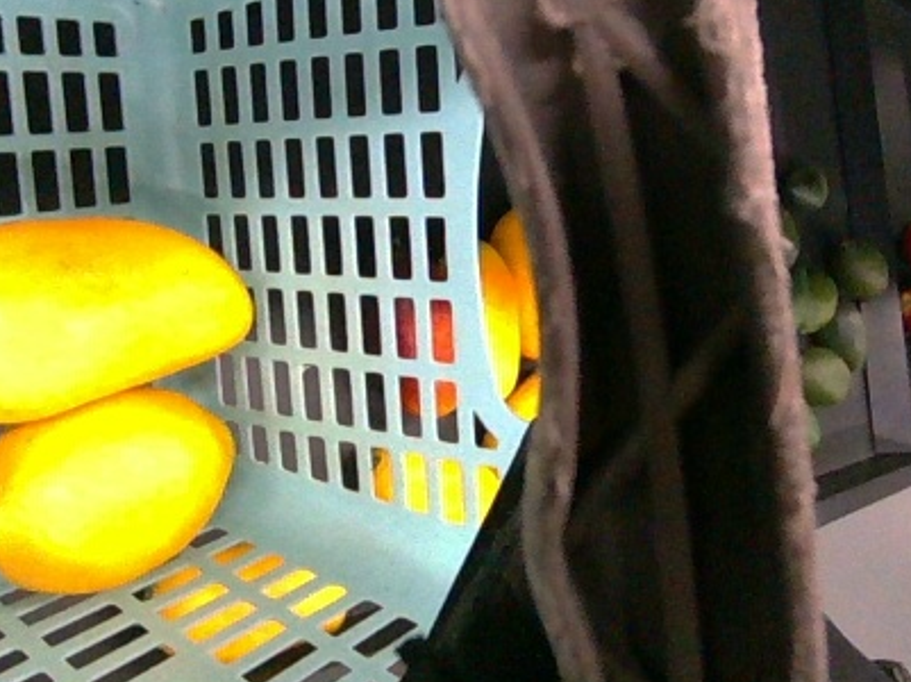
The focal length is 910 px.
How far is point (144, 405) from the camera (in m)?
0.298
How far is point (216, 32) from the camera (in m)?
0.323
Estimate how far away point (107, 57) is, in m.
0.331
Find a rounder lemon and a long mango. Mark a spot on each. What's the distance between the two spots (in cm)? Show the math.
Rounder lemon: pixel (96, 485), depth ≈ 27.7 cm
Long mango: pixel (44, 319), depth ≈ 26.1 cm
Offset in the image plane ≈ 5.3 cm
Depth offset = 27.7 - 26.1 = 1.6 cm
Straight-line distance = √(offset in the image plane² + depth offset²) = √(5.3² + 1.6²) = 5.5 cm
